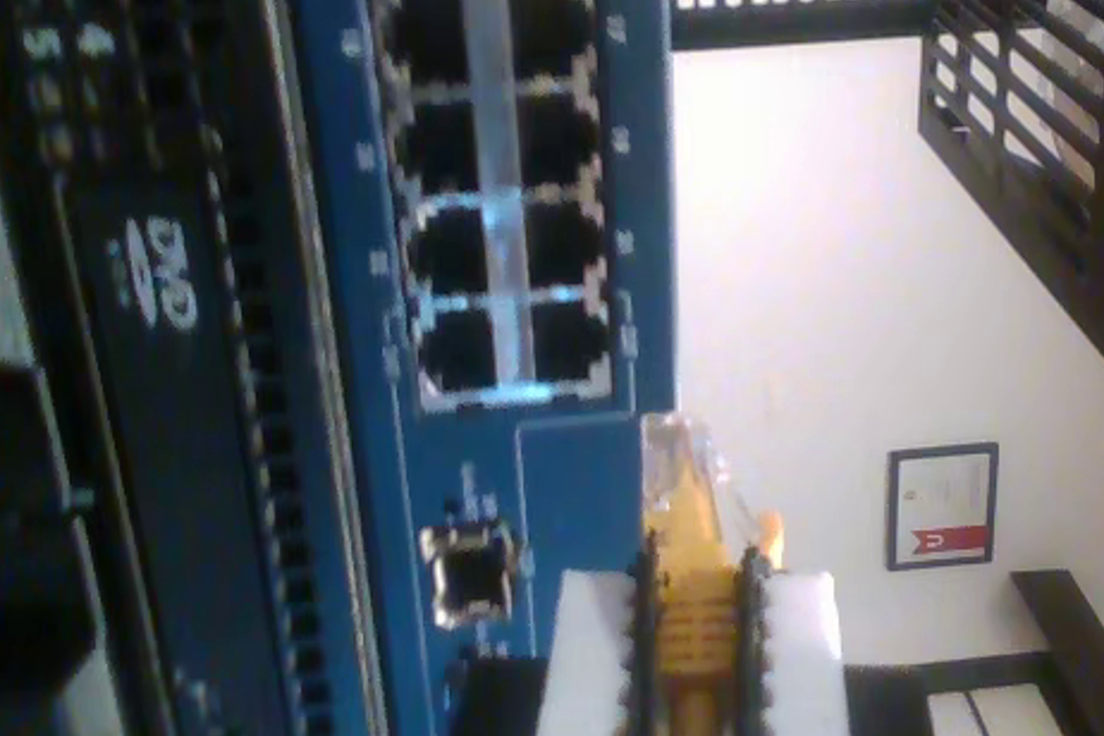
Input: What's the grasp width for the port @ 471,557? Roughly is fine. Don't use digits.
Output: Twelve millimetres
Input: Tell me the distance from the camera to the port @ 471,557. Roughly is fine. Don't use digits.
Output: Two hundred millimetres
